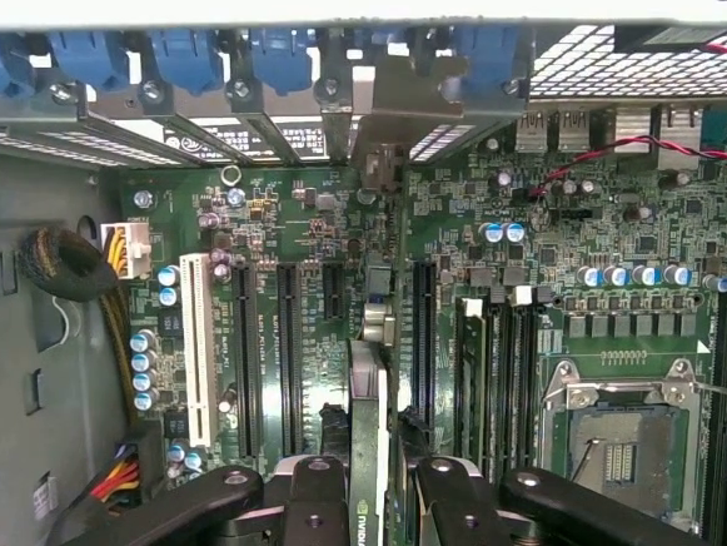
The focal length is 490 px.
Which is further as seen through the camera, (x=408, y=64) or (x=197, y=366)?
(x=197, y=366)

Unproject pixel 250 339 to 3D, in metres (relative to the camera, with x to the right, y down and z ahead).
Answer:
(-0.052, 0.031, 0.226)

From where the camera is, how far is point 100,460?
0.21 meters

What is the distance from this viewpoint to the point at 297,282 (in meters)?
0.22

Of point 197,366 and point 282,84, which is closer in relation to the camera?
point 282,84

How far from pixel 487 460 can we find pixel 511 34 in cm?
19.7

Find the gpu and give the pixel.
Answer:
(368, 431)

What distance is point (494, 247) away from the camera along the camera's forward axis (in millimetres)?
227

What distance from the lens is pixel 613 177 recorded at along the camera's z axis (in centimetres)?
22.6

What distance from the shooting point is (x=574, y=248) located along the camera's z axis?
0.749ft

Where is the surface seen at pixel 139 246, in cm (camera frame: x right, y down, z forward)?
(-9.5, -1.1, 20.5)

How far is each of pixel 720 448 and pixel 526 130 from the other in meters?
0.18

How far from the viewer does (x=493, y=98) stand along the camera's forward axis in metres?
0.11

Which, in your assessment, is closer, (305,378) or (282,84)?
(282,84)

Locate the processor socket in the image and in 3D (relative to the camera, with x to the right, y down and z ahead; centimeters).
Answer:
(625, 438), at (12.5, 8.0, 23.8)

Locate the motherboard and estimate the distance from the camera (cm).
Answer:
[323,231], 22.3 cm

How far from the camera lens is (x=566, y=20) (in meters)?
0.07

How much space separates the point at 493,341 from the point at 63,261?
17.9 centimetres

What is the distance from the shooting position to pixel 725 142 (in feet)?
0.73

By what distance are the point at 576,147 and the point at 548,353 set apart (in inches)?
3.70
